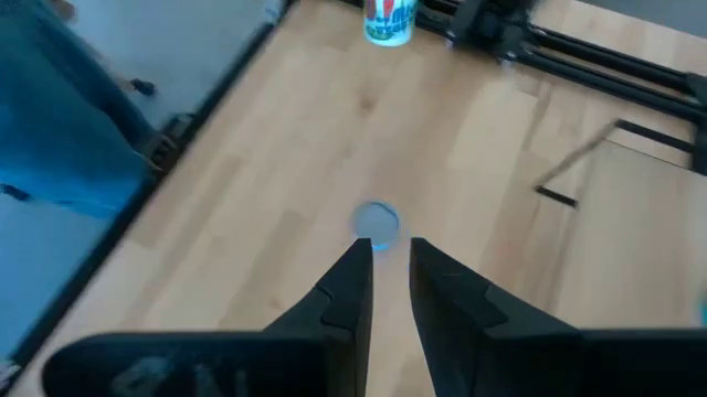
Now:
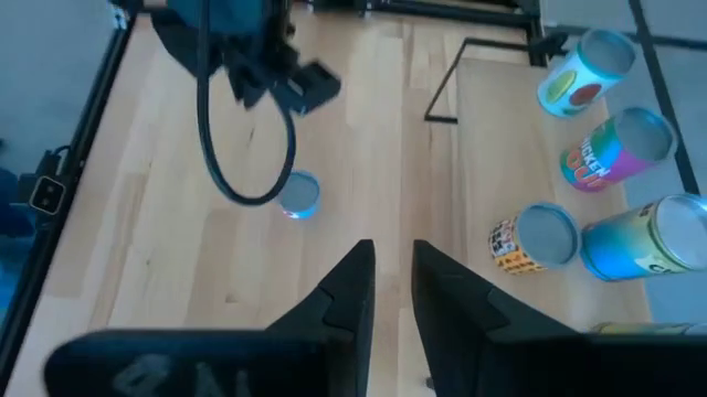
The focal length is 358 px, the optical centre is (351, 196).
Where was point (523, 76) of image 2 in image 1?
[679, 180]
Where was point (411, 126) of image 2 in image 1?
[517, 192]
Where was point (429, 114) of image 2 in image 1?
[543, 186]
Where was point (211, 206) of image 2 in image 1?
[287, 208]
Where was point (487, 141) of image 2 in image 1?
[607, 243]
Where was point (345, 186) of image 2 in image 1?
[424, 234]
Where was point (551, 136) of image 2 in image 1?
[700, 264]
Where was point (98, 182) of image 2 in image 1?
[202, 154]
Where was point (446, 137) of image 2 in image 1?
[556, 216]
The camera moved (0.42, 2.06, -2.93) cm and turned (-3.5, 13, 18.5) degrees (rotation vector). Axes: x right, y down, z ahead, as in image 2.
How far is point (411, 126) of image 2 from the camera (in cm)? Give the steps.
Same point in image 1: (517, 192)
Lens distortion: small
Corrected for the turn = (517, 192) rotated by (3.5, -13, -18.5) degrees = (416, 135)
Parallax in y = 135 - 126 = 9 px, too small to triangulate
Estimated depth ≈ 59.8 cm
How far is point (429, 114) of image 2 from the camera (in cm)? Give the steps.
Same point in image 1: (543, 186)
Lens distortion: small
Corrected for the turn = (543, 186) rotated by (3.5, -13, -18.5) degrees = (436, 123)
Parallax in y = 123 - 114 = 9 px, too small to triangulate
Estimated depth ≈ 60.8 cm
